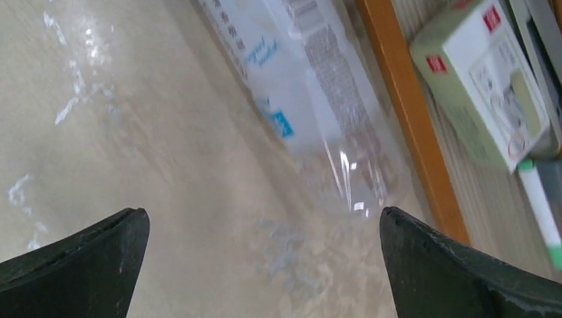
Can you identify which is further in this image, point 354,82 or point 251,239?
point 251,239

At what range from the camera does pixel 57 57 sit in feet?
0.68

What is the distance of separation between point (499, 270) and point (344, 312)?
0.24 m

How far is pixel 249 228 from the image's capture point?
0.878 ft

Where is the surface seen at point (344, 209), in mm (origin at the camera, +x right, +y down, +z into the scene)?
(36, 29, 221)

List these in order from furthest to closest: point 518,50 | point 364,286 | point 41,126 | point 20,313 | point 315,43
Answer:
point 364,286 > point 518,50 > point 41,126 > point 315,43 > point 20,313

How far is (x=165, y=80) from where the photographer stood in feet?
0.75

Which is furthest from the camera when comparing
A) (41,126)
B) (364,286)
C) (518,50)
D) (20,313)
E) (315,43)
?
(364,286)

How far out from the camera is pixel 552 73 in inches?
11.02

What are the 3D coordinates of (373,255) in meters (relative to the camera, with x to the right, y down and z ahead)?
(0.073, 0.076, 0.310)

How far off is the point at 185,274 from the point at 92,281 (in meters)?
0.16

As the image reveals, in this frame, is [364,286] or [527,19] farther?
[364,286]

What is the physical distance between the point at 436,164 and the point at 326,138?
0.12 meters

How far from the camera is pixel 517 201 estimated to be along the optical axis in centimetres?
35.0

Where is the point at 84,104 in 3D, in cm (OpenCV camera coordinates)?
(-11.0, -3.0, 21.7)

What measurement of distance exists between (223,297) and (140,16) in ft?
0.62

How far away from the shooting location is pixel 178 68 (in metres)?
0.23

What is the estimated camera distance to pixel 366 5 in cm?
24.4

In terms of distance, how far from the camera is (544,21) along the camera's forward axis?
27.0 cm

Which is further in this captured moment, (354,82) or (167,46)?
(167,46)

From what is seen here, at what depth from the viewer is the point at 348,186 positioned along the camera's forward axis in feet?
0.71

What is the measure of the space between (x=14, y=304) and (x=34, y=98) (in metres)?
0.17
